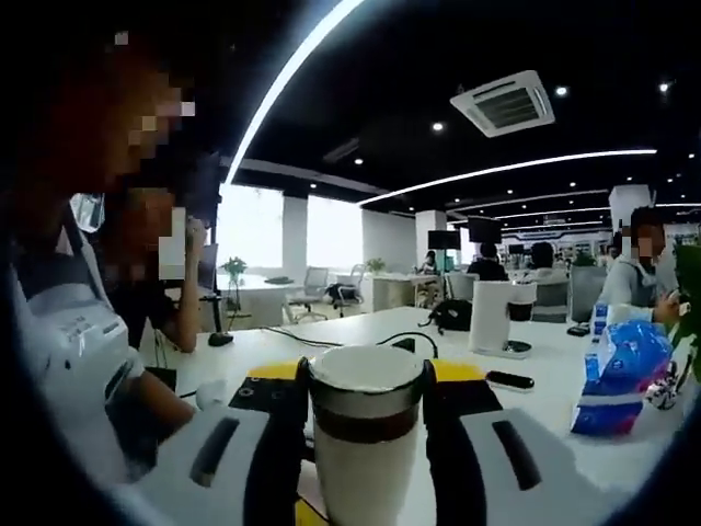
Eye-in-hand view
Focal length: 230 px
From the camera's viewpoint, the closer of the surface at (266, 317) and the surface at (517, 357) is the surface at (517, 357).
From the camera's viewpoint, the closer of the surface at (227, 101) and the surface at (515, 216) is the surface at (227, 101).
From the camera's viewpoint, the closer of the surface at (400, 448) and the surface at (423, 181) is the surface at (400, 448).
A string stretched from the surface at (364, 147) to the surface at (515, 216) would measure 463 cm.
